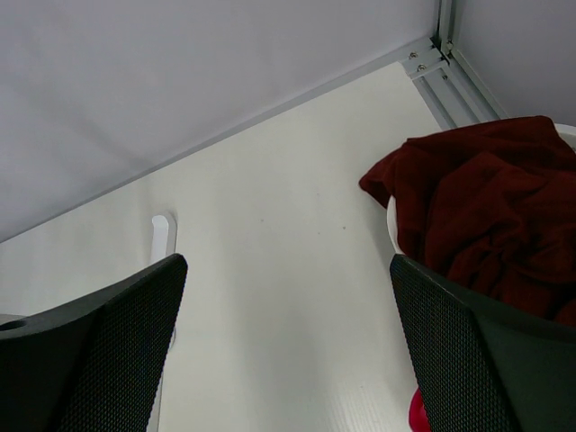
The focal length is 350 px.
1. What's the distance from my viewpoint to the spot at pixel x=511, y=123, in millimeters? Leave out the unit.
367
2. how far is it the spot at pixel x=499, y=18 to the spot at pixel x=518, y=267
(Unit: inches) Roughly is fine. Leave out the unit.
14
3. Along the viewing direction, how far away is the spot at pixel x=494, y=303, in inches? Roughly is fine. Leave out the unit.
4
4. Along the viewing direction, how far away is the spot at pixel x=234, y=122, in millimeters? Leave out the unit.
611
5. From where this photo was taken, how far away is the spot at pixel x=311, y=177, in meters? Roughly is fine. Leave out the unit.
0.53
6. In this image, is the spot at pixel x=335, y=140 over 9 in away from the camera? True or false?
true
